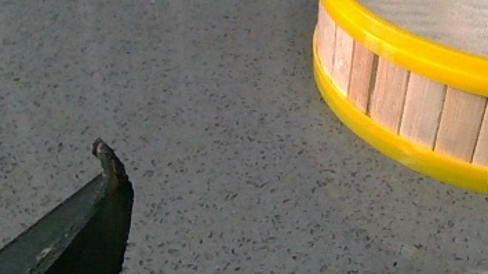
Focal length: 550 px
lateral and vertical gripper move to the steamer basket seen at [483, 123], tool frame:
Right 2.7 inches; down 2.8 inches.
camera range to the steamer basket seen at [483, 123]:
9.4 inches.
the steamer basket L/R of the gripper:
Right.
